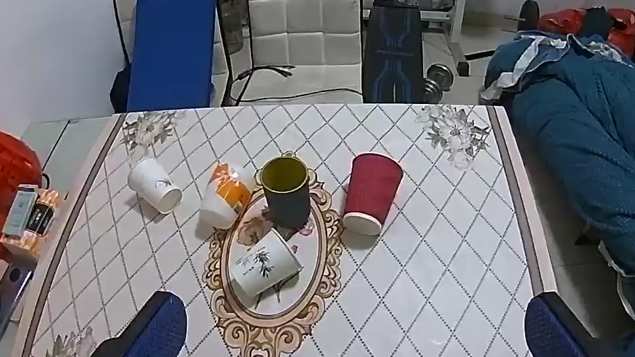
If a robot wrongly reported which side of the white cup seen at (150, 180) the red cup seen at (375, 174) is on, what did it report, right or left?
left
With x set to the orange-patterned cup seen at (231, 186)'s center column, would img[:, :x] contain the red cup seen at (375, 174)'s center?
no
